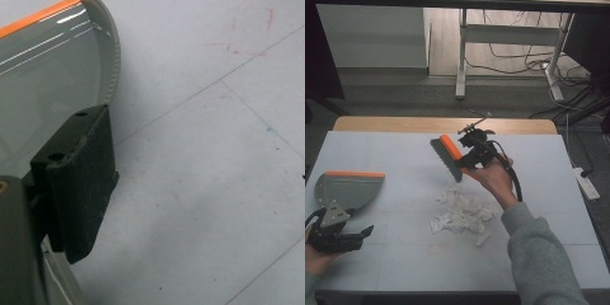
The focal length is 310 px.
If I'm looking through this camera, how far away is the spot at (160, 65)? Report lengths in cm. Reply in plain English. About 19 cm from the camera.
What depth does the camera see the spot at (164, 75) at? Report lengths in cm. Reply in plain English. About 19 cm.
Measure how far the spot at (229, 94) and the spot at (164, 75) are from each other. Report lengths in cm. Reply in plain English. Approximately 4 cm.
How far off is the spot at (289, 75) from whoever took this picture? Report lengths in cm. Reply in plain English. Somewhere near 17 cm.
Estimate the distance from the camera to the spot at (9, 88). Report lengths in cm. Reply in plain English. That's 20 cm.
